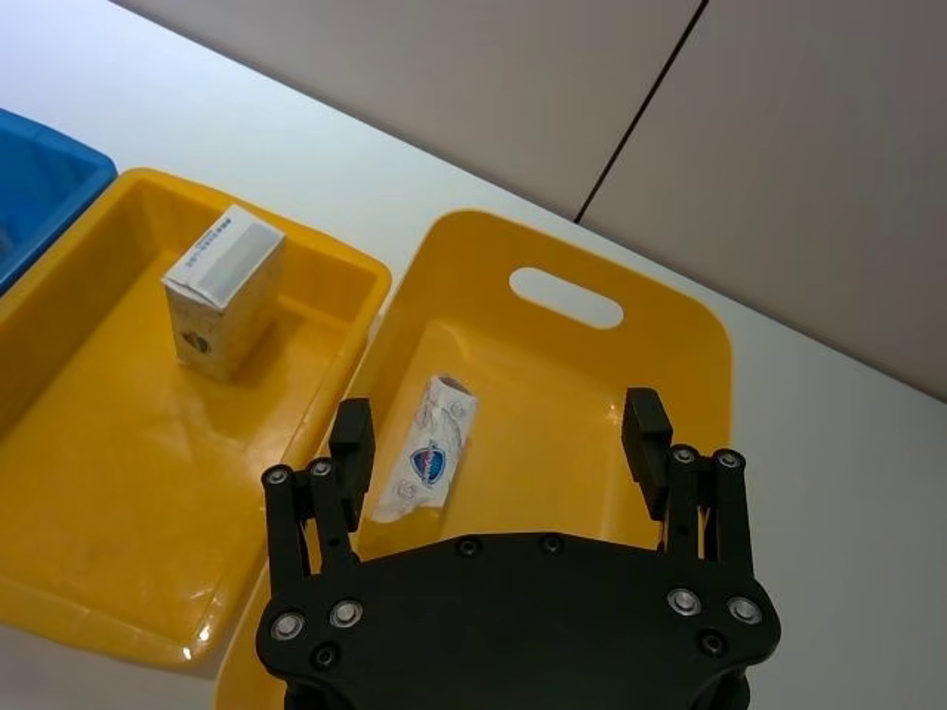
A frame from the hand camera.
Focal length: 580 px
The breadth of the cream carton is about fifty-one millimetres.
The z-distance from the camera to the cream carton is two hundred ninety-three millimetres.
